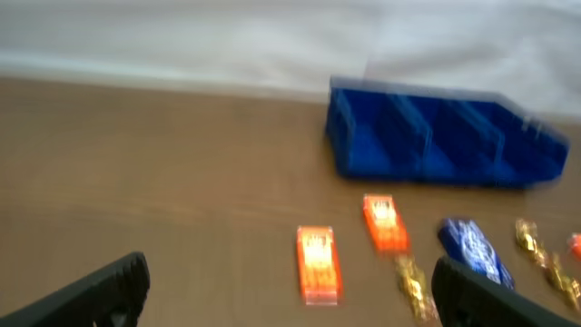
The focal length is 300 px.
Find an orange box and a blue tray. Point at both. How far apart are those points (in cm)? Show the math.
Orange box: at (321, 284), depth ≈ 25.9 cm
Blue tray: at (487, 149), depth ≈ 38.4 cm
Offset across the image ≈ 26.5 cm
Depth offset = 38.4 − 25.9 = 12.5 cm
Straight-line distance = √(offset across the image² + depth offset²) = √(26.5² + 12.5²) = 29.3 cm
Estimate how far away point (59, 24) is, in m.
0.50
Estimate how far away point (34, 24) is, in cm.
50.1
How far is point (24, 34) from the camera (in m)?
0.51
